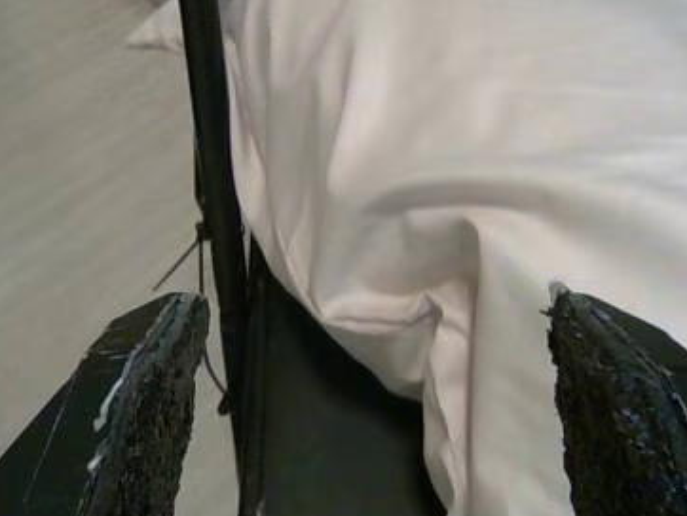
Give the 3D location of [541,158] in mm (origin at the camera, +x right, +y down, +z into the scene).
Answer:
(65, -33, 258)

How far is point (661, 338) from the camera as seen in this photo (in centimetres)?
9.7

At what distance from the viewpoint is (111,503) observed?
0.246ft

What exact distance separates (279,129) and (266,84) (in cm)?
2.8

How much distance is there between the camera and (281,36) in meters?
0.371

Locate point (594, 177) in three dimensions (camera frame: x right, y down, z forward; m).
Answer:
(0.078, -0.025, 0.246)

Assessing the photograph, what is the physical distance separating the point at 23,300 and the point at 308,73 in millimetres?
683

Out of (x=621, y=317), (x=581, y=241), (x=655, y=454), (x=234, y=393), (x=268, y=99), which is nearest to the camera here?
(x=655, y=454)

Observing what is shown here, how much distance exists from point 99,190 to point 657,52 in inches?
32.82

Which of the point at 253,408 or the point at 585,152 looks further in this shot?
the point at 253,408

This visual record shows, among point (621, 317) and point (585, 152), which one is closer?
point (621, 317)

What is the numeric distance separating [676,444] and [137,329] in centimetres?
6.2

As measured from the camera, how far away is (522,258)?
0.243m

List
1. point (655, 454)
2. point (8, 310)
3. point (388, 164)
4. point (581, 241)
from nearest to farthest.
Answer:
point (655, 454)
point (581, 241)
point (388, 164)
point (8, 310)

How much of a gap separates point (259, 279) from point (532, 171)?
0.231 metres

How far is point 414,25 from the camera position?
0.324m

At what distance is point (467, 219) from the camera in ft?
0.842

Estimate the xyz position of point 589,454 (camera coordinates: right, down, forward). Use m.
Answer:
(0.030, 0.024, 0.099)

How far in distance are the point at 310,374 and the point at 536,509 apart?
0.183 metres

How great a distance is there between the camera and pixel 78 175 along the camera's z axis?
1014 millimetres

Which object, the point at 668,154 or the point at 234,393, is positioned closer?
the point at 668,154

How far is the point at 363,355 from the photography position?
0.335 metres

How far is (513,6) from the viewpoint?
31.8 cm
